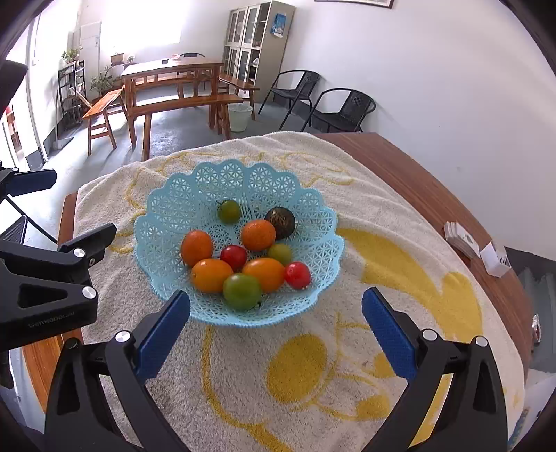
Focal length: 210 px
Q: With pixel x increasing to the right, is the image centre's x minus the blue basket at (178, 208)'s x-coordinate positive or negative?
A: positive
Q: If fog creeps into the image from the bottom edge, which of the dark brown round fruit at (280, 217) or the green tomato at (242, 289) is swallowed first?
A: the green tomato
